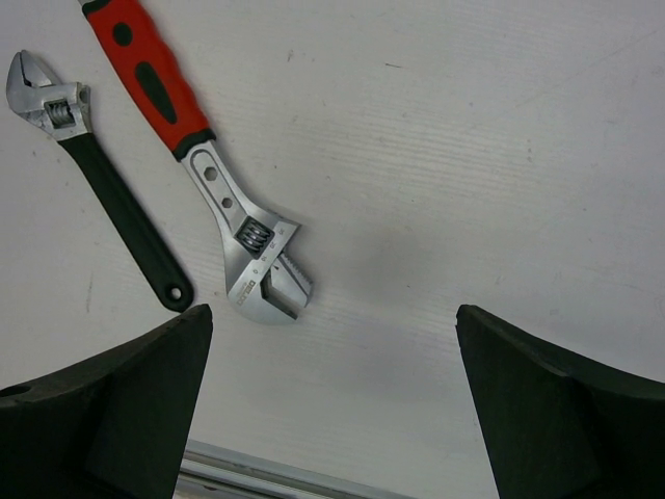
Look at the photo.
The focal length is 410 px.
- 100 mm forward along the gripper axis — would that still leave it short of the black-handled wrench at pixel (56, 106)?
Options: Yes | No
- Yes
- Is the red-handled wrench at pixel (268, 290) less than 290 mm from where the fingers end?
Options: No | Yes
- Yes
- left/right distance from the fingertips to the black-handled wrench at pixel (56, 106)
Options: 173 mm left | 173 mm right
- 173 mm left
